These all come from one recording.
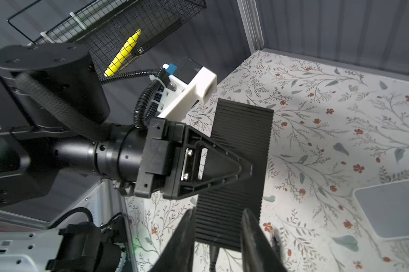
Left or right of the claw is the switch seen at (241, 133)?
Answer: right
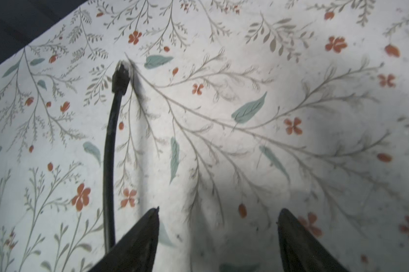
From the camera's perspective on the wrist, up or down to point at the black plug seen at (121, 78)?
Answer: up
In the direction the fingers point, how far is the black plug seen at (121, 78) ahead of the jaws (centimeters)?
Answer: 9.6 centimeters
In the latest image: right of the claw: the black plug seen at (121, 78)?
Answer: no
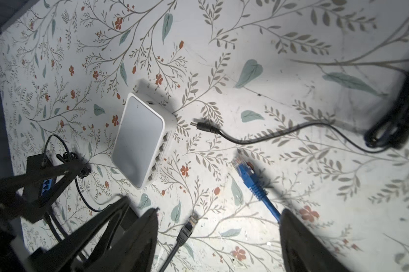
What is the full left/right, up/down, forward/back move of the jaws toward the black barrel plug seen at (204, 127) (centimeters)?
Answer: 1.3 centimeters left, 0.1 centimeters up and 9.9 centimeters forward
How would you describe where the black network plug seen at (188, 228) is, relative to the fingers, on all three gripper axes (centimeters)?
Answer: 3.6 centimeters left, 11.3 centimeters down and 6.6 centimeters forward
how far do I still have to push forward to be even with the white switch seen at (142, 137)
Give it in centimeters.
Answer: 11.5 centimeters
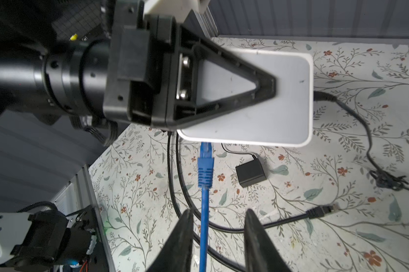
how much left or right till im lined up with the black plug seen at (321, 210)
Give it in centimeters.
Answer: 15.5 centimeters right
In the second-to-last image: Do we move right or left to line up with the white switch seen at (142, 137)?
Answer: left
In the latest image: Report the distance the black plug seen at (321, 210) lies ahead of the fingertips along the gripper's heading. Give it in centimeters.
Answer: 10.2 centimeters
